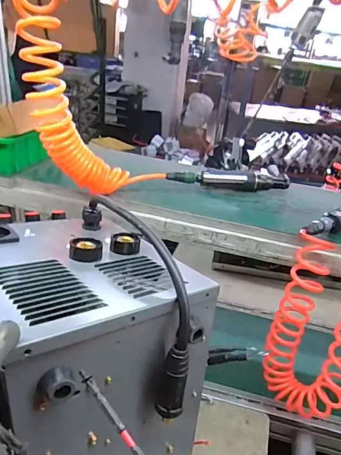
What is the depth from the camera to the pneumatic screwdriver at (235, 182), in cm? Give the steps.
Edges: (165, 177), (289, 183)
Physical span across the line of sight ≈ 26.6 cm
Span in pixels = sqrt((289 - 165)^2 + (183 - 177)^2) = 124 px
Focal length ≈ 390 px
Depth = focal length * physical span / span in pixels = 390 * 26.6 / 124 = 83.7 cm
